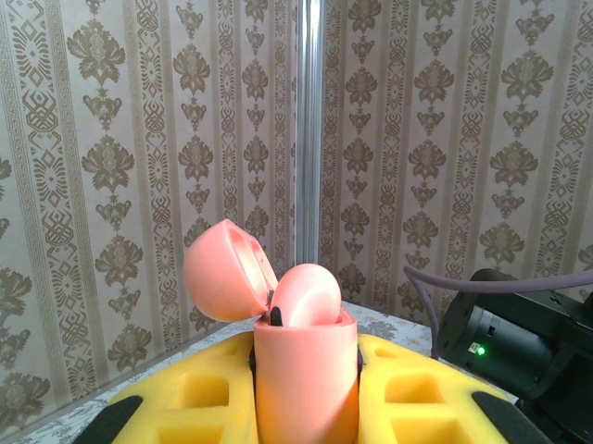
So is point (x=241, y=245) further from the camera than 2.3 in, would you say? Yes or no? yes
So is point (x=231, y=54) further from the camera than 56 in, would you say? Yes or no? no
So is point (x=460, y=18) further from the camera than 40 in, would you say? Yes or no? no
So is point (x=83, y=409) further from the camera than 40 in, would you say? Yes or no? no
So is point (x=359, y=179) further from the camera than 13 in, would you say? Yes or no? yes
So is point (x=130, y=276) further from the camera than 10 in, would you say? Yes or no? yes
